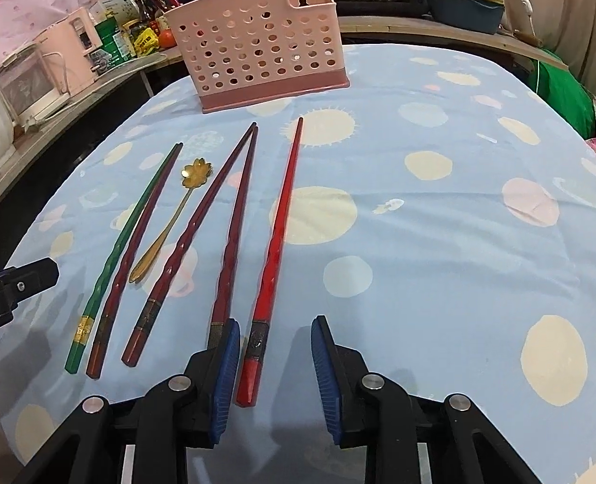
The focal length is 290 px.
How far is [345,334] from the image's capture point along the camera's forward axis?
0.123 m

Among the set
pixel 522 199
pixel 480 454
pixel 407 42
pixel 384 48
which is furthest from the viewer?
pixel 407 42

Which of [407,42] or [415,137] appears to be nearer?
[415,137]

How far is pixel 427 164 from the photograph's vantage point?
0.187m

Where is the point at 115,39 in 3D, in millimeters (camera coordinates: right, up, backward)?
(-539, 635, -603)

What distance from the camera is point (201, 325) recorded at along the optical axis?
0.137 m

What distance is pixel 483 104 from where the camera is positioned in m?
0.242

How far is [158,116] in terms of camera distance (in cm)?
36.5

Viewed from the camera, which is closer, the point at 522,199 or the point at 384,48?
the point at 522,199

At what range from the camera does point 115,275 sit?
0.564ft

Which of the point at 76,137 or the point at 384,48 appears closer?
the point at 384,48

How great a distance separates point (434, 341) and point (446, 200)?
91 mm

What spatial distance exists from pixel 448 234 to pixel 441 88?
9.12 inches

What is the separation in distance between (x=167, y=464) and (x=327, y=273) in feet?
0.375

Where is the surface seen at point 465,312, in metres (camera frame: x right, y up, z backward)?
(0.079, -0.032, -0.117)

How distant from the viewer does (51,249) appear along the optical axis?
0.210m

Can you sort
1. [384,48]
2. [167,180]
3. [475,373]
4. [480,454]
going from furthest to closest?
[384,48] > [167,180] > [475,373] > [480,454]

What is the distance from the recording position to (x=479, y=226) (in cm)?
14.6

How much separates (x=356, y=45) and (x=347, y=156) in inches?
15.90

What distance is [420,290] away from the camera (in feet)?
0.426

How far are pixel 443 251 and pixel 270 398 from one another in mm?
111

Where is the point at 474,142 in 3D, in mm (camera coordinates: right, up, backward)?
(144, 81, -196)

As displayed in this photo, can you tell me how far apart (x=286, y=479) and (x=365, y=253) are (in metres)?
0.113
